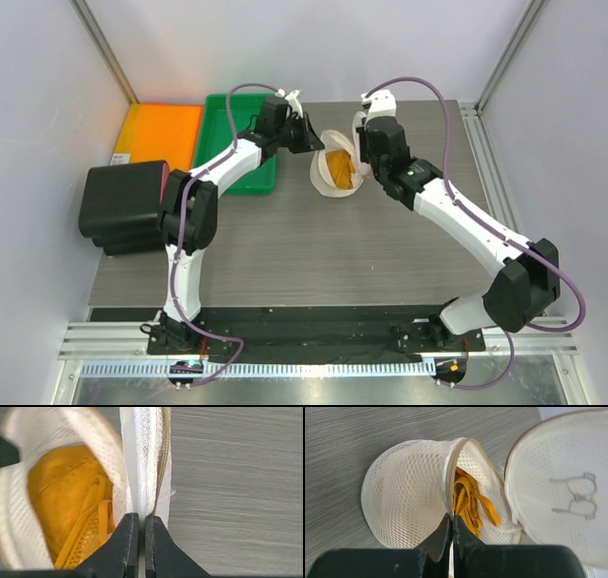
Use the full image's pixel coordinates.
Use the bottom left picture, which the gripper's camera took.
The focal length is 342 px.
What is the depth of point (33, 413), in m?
0.282
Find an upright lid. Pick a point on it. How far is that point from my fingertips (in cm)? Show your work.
Where the fingertips would meet: pixel (142, 522), depth ≈ 14.9 cm
Upright lid: pixel (146, 437), depth ≈ 15.5 cm
Forward = object depth − fingertip depth = 15.5 − 14.9 = 0.6 cm
Right of the fingertips ≈ 0.2 cm
Down from the fingertips ≈ -3.8 cm
Straight-line distance = √(forward² + right² + down²) = √(0.6² + 0.2² + (-3.8)²) = 3.9 cm
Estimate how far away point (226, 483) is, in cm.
42.6
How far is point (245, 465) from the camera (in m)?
0.437
